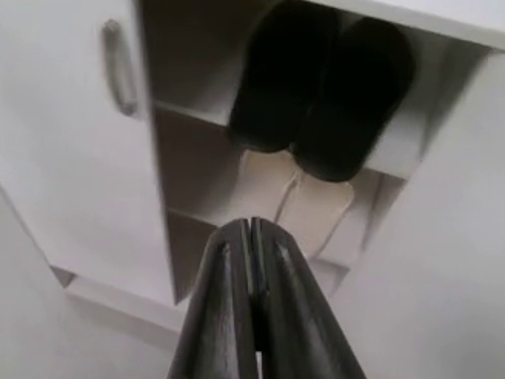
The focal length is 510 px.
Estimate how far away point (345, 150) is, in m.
0.570
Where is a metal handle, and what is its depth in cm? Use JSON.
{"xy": [113, 36], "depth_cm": 43.3}
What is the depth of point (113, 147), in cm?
58.3
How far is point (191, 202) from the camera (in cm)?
81.7
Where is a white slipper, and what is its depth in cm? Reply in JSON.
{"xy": [317, 202], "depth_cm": 80.0}
